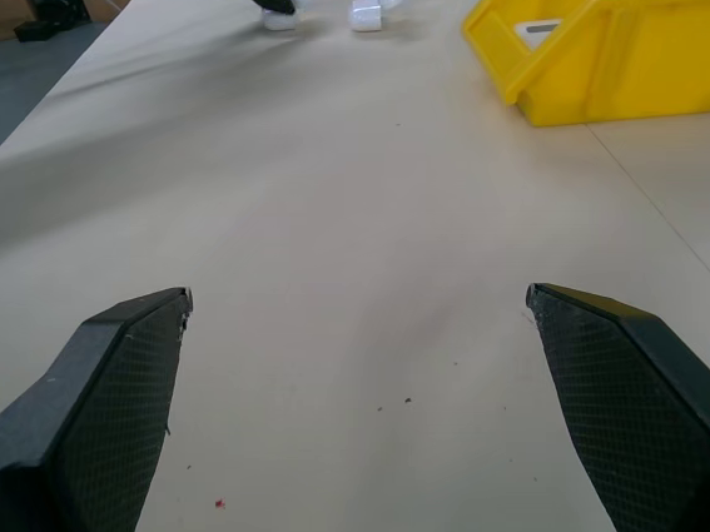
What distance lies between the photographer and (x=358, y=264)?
236mm

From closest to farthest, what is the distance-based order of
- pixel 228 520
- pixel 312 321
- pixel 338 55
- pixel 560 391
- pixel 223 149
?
pixel 560 391 → pixel 228 520 → pixel 312 321 → pixel 223 149 → pixel 338 55

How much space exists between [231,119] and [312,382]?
232 mm

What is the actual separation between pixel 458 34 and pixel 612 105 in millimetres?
189

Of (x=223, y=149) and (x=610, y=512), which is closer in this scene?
(x=610, y=512)

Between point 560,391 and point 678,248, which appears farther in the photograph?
point 678,248

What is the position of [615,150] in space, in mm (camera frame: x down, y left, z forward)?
(-68, -153, 293)

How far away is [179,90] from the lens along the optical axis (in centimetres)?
39.4

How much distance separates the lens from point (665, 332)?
0.074m

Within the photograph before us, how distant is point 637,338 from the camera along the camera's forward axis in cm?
7.2

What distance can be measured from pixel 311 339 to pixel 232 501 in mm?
71

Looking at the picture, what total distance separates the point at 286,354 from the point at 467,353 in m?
0.072

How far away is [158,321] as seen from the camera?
0.085 metres

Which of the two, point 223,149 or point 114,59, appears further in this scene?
point 114,59

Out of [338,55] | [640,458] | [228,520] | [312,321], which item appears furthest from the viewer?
[338,55]

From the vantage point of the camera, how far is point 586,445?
0.269 feet

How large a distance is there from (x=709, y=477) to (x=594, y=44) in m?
0.283

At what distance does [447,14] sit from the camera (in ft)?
1.591

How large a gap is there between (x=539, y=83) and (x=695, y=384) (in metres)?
0.270

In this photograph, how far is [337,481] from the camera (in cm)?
15.9

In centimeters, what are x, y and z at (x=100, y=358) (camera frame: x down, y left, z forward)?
(1.3, 3.5, 6.6)

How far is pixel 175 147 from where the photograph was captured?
0.325m

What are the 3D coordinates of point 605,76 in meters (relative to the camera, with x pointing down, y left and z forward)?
(-0.114, -0.150, 0.297)
